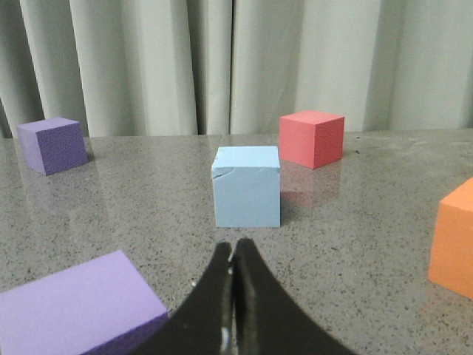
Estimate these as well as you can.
Would `dist(the blue block at (245, 171)) < dist(the light purple cube at (53, 146))` evaluate to true, with dist measured from the camera? yes
With zero at the image's left edge, would a horizontal ruler reading at the light purple cube at (53, 146) exceed one at the blue block at (245, 171)? no
Suppose someone exchanges the positions of the light purple cube at (53, 146) and the orange cube at (451, 270); where would the orange cube at (451, 270) sit relative to the light purple cube at (53, 146) in the photo, left or right? left
A box must be placed so both the orange cube at (451, 270) and the blue block at (245, 171) are to its left in the image. Which one should it sit just beside, the orange cube at (451, 270) or the blue block at (245, 171)? the orange cube
Suppose a sound pulse were emitted from the camera. Which would it hit later, the light purple cube at (53, 146) or the blue block at (245, 171)? the light purple cube
In pixel coordinates with the origin at the top-left and y increasing downward, which has the smaller y value: the light purple cube at (53, 146) or the orange cube at (451, 270)? the light purple cube
